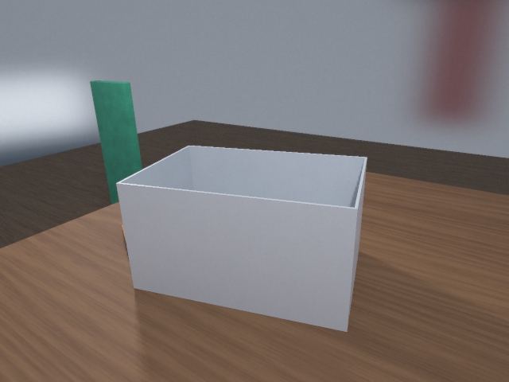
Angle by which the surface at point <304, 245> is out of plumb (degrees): 0
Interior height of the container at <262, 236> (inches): 6
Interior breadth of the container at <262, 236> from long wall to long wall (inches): 7
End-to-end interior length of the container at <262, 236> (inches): 11
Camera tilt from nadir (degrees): 69
